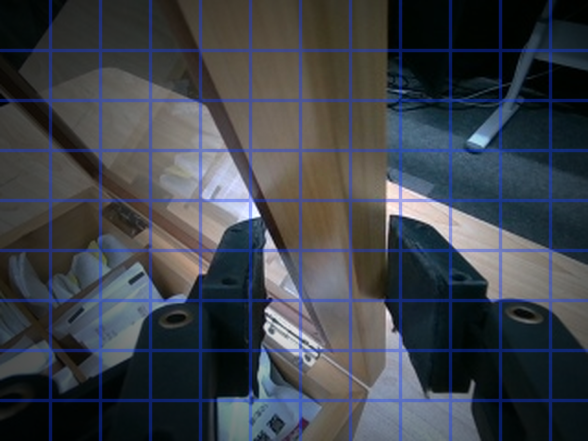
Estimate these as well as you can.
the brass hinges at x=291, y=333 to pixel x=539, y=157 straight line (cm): 166.4
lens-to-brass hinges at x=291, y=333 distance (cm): 20.0
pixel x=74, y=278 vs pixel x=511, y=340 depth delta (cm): 20.3
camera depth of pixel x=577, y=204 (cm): 134.2
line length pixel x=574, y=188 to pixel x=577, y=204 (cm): 8.7
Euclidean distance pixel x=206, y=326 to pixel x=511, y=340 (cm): 4.8
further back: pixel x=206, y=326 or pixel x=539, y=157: pixel x=539, y=157
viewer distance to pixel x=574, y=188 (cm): 139.8
